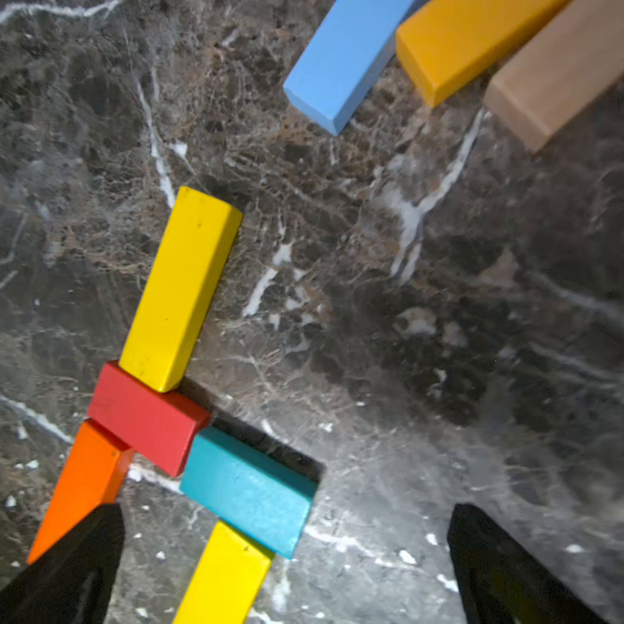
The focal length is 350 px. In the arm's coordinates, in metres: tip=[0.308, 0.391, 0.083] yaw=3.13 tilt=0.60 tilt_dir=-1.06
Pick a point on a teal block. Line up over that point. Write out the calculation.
Teal block: at (254, 492)
Going straight down, the gripper lands at: (332, 447)
Error right in the picture ≈ -0.032 m
Error up in the picture ≈ -0.017 m
Picture right, in the arm's axes = (cos(yaw), sin(yaw)) = (cos(3.13), sin(3.13)) = (-1.000, 0.012)
Picture up, in the arm's axes = (-sin(yaw), cos(yaw)) = (-0.012, -1.000)
Move = error right × picture right + error up × picture up = -0.032 × (-1.000, 0.012) + (-0.017) × (-0.012, -1.000) = (0.032, 0.017) m
New position = tip + move = (0.308, 0.391) + (0.032, 0.017) = (0.340, 0.408) m
Length of the move = √(0.032² + 0.017²) = 0.036 m
Already lined up (within 0.02 m)? 0.036 ≥ 0.02, so no
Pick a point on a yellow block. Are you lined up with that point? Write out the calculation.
Yellow block: at (202, 226)
Going straight down, the gripper lands at: (332, 447)
Error right in the picture ≈ -0.057 m
Error up in the picture ≈ 0.093 m
Picture right, in the arm's axes = (cos(yaw), sin(yaw)) = (cos(3.13), sin(3.13)) = (-1.000, 0.012)
Picture up, in the arm's axes = (-sin(yaw), cos(yaw)) = (-0.012, -1.000)
Move = error right × picture right + error up × picture up = -0.057 × (-1.000, 0.012) + 0.093 × (-0.012, -1.000) = (0.056, -0.094) m
New position = tip + move = (0.308, 0.391) + (0.056, -0.094) = (0.364, 0.297) m
Length of the move = √(0.056² + (-0.094)²) = 0.109 m
Lined up (within 0.02 m)? 0.109 ≥ 0.02, so no
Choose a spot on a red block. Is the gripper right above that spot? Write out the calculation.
Red block: at (154, 421)
Going straight down, the gripper lands at: (332, 447)
Error right in the picture ≈ -0.084 m
Error up in the picture ≈ 0.007 m
Picture right, in the arm's axes = (cos(yaw), sin(yaw)) = (cos(3.13), sin(3.13)) = (-1.000, 0.012)
Picture up, in the arm's axes = (-sin(yaw), cos(yaw)) = (-0.012, -1.000)
Move = error right × picture right + error up × picture up = -0.084 × (-1.000, 0.012) + 0.007 × (-0.012, -1.000) = (0.084, -0.008) m
New position = tip + move = (0.308, 0.391) + (0.084, -0.008) = (0.392, 0.383) m
Length of the move = √(0.084² + (-0.008)²) = 0.084 m
Lined up (within 0.02 m)? 0.084 ≥ 0.02, so no
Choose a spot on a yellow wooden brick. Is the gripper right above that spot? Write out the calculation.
Yellow wooden brick: at (459, 35)
Going straight down, the gripper lands at: (332, 447)
Error right in the picture ≈ 0.051 m
Error up in the picture ≈ 0.152 m
Picture right, in the arm's axes = (cos(yaw), sin(yaw)) = (cos(3.13), sin(3.13)) = (-1.000, 0.012)
Picture up, in the arm's axes = (-sin(yaw), cos(yaw)) = (-0.012, -1.000)
Move = error right × picture right + error up × picture up = 0.051 × (-1.000, 0.012) + 0.152 × (-0.012, -1.000) = (-0.053, -0.151) m
New position = tip + move = (0.308, 0.391) + (-0.053, -0.151) = (0.255, 0.240) m
Length of the move = √((-0.053)² + (-0.151)²) = 0.160 m
Lined up (within 0.02 m)? 0.160 ≥ 0.02, so no
